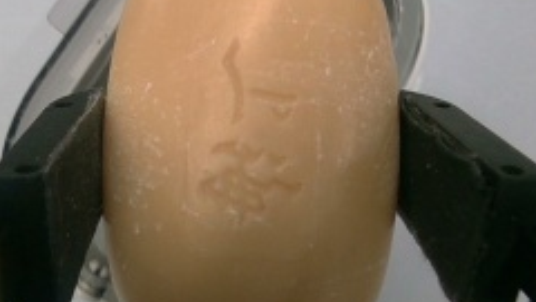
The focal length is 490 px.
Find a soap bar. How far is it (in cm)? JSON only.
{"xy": [251, 108], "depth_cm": 8.4}
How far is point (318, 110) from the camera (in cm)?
8.6
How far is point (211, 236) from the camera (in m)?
0.083
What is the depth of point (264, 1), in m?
0.089
